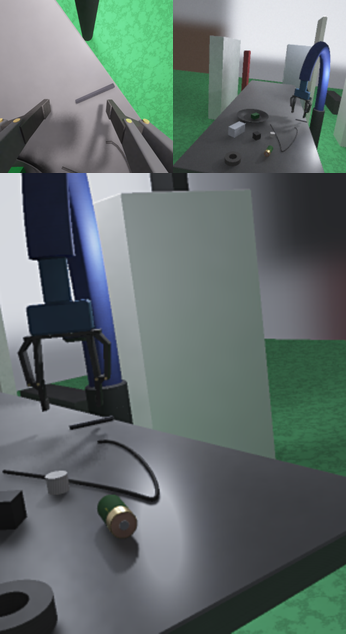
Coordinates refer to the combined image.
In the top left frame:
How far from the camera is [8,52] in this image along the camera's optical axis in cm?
12.6

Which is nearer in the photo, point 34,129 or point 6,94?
point 34,129

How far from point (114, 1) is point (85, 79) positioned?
806mm

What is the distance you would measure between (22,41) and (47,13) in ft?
0.188

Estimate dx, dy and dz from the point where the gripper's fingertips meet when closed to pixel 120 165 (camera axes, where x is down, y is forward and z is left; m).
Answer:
(0.180, 0.090, -0.100)

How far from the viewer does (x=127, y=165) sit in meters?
0.203

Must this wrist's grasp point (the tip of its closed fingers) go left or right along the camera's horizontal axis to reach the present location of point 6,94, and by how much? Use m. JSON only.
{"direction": "left", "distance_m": 0.142}

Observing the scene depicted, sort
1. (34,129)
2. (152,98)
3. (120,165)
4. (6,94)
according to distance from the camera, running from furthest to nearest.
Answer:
(152,98)
(120,165)
(6,94)
(34,129)

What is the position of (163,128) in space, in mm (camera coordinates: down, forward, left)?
(502, 932, -920)

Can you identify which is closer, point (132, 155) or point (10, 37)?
point (132, 155)

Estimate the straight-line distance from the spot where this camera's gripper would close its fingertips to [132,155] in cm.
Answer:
7.7

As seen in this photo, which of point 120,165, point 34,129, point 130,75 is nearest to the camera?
point 34,129

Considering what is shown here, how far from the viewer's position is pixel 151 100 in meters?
0.825

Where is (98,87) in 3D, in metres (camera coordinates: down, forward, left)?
(0.001, 0.141, -0.022)

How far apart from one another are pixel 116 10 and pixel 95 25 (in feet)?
0.622

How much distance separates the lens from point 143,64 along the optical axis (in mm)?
719

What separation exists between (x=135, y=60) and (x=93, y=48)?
398 millimetres

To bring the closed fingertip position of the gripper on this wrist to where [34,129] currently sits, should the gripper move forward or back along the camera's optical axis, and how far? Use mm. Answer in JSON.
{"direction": "back", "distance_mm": 34}

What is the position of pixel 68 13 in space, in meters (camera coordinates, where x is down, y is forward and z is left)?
(-0.578, 0.615, 0.146)

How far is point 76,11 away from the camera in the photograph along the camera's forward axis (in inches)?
24.08

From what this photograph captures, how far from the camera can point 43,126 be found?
0.558ft

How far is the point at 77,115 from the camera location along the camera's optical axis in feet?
0.525

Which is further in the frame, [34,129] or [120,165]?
[120,165]

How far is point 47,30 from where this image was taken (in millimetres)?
116

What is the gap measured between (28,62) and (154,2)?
3.164 ft

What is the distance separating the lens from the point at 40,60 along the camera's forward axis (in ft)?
0.423

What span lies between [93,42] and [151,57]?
0.538m
